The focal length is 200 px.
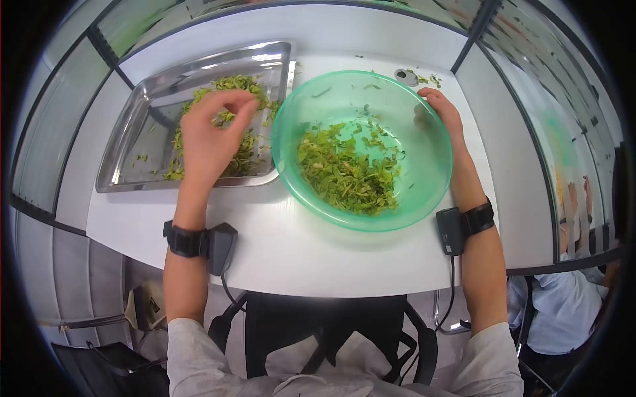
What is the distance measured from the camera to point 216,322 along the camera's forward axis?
0.340 m

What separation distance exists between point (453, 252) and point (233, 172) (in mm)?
350

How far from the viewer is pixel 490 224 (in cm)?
21.1

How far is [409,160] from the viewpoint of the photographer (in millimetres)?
299

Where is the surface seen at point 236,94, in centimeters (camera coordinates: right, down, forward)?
(-9.0, -10.8, 18.8)

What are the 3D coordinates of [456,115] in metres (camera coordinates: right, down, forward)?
(0.209, -0.119, 0.239)

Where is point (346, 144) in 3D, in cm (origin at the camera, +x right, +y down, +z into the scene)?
(4.2, -7.7, 30.9)

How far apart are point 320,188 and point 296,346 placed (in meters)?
0.383

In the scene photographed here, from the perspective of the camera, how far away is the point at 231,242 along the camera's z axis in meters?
0.226

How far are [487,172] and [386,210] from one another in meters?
0.254

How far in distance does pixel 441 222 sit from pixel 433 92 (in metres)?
0.197

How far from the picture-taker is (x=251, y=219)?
0.283m

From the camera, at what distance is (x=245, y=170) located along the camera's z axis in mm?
297

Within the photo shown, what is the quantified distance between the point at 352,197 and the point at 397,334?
0.498 meters

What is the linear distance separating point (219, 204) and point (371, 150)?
250 mm

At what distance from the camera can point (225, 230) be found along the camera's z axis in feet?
0.755

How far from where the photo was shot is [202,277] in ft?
0.764

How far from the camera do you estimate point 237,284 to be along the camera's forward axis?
0.278 m
